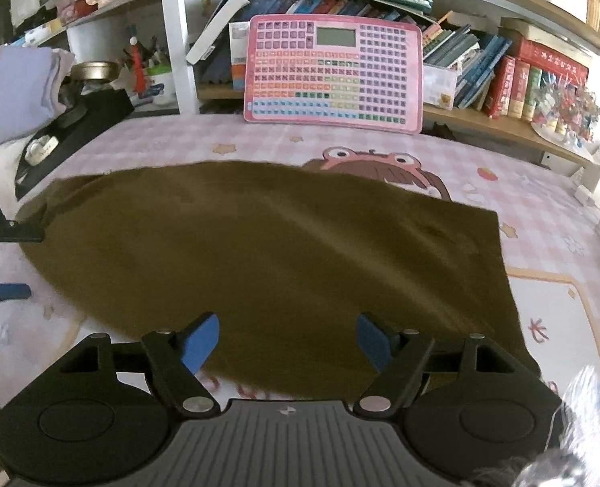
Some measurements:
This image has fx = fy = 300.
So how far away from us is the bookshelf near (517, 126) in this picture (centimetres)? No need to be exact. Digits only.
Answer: 48
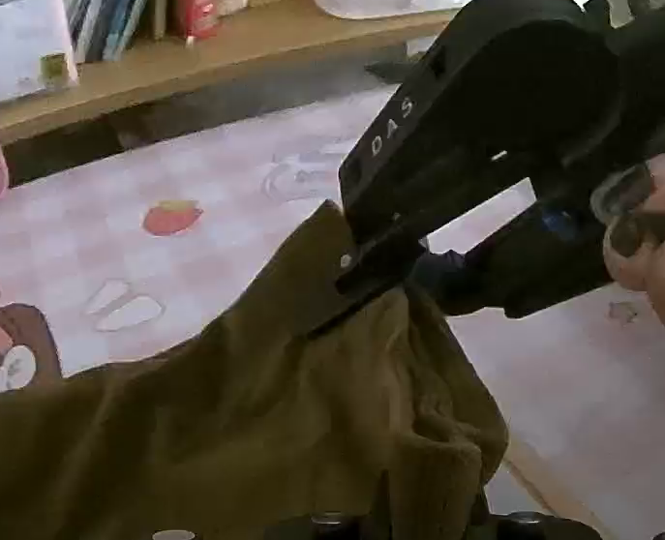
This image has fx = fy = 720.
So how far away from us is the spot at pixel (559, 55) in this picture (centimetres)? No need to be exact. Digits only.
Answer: 18
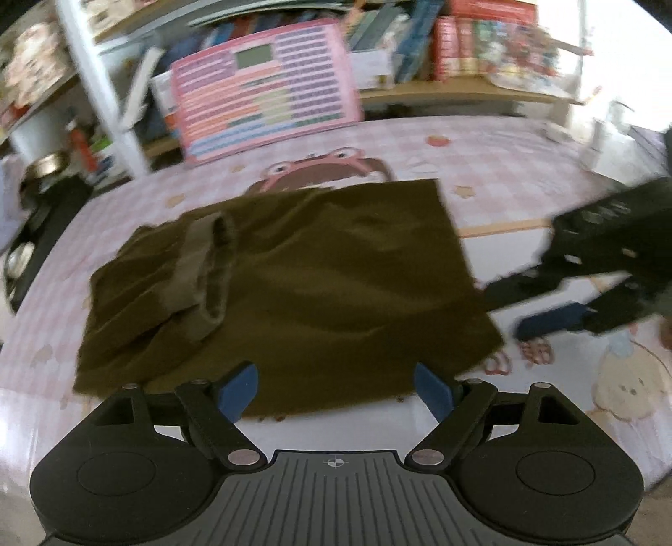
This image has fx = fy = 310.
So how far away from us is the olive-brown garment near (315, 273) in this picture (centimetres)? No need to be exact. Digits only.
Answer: 25
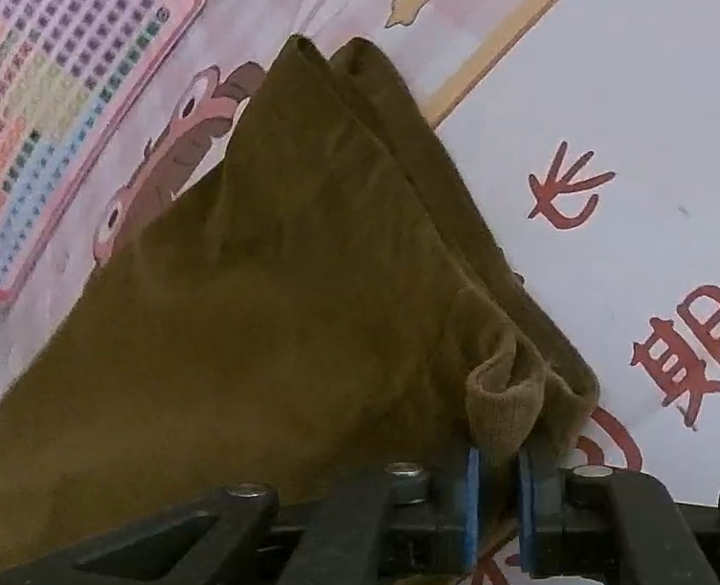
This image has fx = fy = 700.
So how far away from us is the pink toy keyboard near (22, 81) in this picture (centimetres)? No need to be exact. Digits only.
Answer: 50
